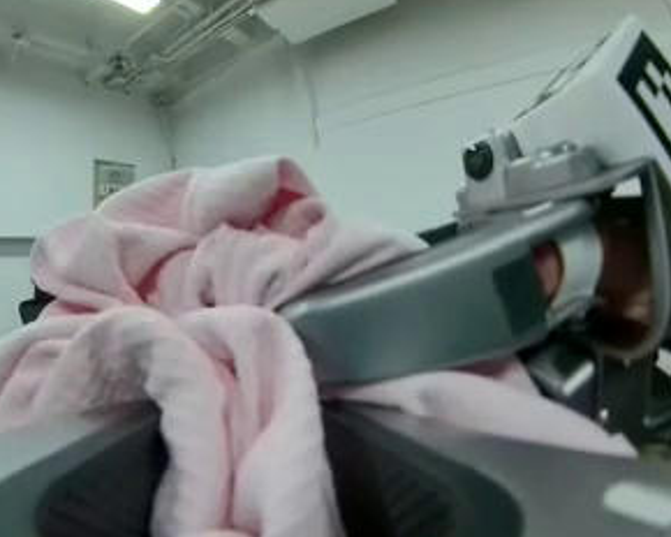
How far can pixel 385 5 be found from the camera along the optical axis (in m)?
2.105

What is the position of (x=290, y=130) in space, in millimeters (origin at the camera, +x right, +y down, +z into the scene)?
(-343, -1143, 2742)

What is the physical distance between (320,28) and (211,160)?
159.1cm

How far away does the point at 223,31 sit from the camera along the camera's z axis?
2.445 metres

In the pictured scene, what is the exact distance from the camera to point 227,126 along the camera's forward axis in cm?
300.5

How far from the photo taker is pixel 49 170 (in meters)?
2.223

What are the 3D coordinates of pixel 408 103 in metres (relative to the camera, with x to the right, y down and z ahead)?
(0.551, -1.144, 2.341)

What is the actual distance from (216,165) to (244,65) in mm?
1006

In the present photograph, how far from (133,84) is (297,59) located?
5.741ft

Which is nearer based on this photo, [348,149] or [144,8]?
[144,8]

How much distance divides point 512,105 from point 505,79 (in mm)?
175

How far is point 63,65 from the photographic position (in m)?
2.210

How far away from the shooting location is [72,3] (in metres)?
1.758

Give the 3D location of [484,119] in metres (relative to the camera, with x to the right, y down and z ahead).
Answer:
(1.002, -0.933, 2.153)

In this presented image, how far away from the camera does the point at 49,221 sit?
7.417ft

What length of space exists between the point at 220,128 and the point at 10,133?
1919 mm

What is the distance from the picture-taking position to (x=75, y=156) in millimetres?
2430

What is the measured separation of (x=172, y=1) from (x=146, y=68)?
943 mm

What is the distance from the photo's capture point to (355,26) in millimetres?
2419
